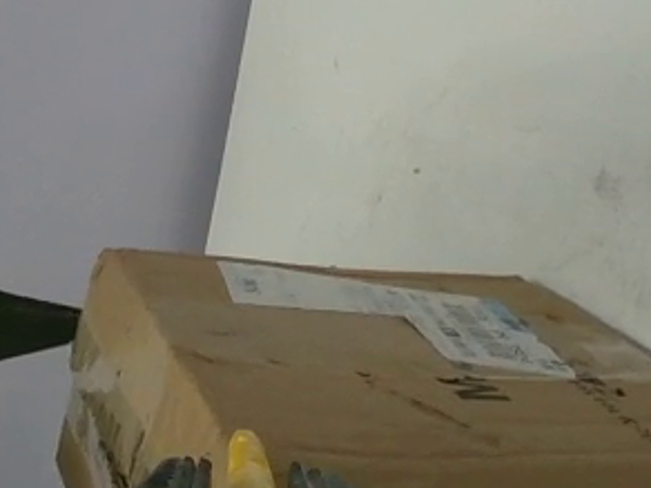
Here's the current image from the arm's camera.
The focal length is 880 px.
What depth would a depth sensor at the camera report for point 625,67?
41.1 centimetres.
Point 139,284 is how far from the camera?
31.4 centimetres.
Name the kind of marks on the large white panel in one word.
Scuffs
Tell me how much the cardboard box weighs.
Can't tell from the photo.
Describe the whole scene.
A worn brown cardboard box with white labels and dark printing on top fills the lower part of the view. Behind it are a scuffed white panel and a plain greyish surface, with a dark green object poking in at the left. Dark fingertips and a yellow tip show at the bottom edge.
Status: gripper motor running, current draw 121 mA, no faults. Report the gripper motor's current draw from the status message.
The gripper motor is drawing 121 mA.
